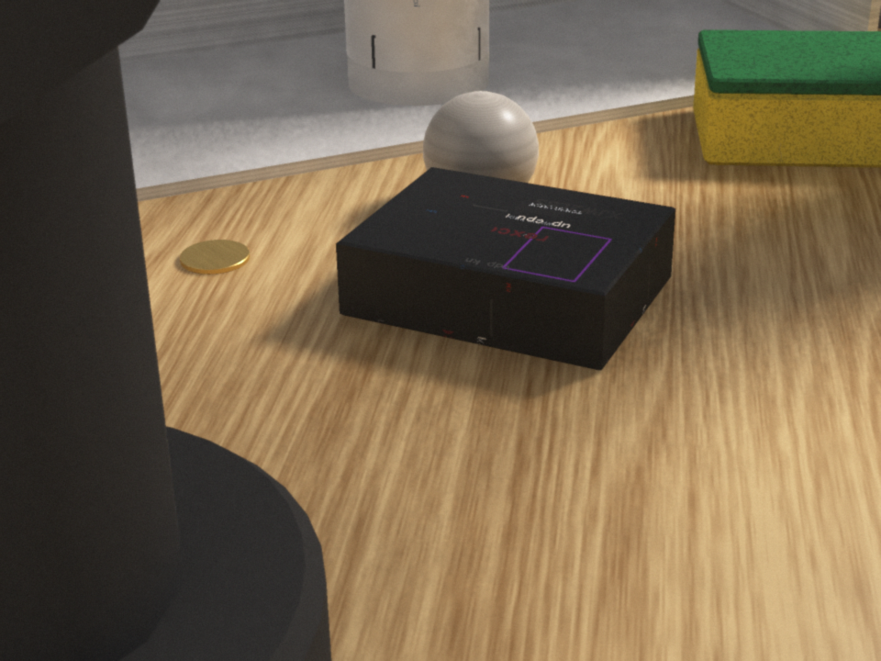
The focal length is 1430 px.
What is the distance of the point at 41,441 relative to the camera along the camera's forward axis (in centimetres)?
23.7

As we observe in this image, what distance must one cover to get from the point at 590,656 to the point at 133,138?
35.0cm

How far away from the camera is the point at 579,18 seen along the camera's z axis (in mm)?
730

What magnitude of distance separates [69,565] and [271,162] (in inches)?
13.09

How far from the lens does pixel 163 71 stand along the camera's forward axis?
666 millimetres

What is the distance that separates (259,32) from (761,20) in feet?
0.825

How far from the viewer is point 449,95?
0.620m

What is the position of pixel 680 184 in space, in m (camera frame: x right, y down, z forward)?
(0.092, -0.056, 0.552)

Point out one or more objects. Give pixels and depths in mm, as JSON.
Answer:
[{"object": "coin", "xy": [215, 256], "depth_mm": 497}]

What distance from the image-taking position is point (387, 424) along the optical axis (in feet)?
1.324

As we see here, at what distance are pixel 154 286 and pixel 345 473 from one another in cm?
13.3

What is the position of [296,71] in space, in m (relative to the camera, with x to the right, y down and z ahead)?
(-0.066, -0.120, 0.663)

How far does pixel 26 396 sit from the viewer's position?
0.231m

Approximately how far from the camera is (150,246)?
0.510 metres

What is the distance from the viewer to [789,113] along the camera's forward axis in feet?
1.819

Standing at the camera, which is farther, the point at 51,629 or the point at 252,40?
the point at 252,40

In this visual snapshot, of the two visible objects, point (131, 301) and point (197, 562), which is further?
point (197, 562)

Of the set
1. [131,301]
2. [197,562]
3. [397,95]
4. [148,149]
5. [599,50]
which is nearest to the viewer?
[131,301]
